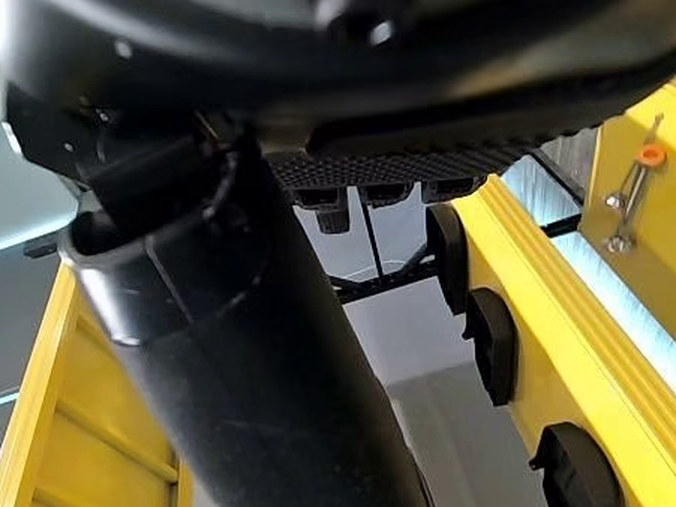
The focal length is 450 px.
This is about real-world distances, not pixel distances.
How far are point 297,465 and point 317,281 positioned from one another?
29 mm

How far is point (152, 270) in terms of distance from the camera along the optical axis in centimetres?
5.6

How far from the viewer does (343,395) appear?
6.8 centimetres

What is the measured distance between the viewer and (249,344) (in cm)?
6.0

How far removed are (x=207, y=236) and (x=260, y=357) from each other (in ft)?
0.059

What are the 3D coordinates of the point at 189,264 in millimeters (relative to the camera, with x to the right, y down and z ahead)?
(-18, 2, 56)

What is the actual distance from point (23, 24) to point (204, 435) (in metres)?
0.053

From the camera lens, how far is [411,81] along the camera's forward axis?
2.01 inches

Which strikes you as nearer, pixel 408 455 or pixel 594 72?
pixel 594 72

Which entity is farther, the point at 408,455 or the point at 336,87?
the point at 408,455

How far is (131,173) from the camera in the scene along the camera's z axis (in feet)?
0.180

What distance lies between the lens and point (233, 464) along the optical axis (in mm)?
65

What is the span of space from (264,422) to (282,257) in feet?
0.078

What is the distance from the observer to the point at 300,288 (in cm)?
6.5

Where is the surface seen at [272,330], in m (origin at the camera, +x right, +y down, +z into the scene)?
(-0.009, 0.011, 0.062)

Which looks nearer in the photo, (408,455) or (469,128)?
(469,128)

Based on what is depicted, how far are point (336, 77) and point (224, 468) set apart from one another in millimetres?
56

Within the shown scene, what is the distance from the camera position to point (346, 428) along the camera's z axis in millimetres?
69

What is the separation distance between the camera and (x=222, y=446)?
64 millimetres

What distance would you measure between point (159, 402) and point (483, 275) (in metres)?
0.751

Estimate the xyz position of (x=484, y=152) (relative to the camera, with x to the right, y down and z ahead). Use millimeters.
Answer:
(21, -14, 68)
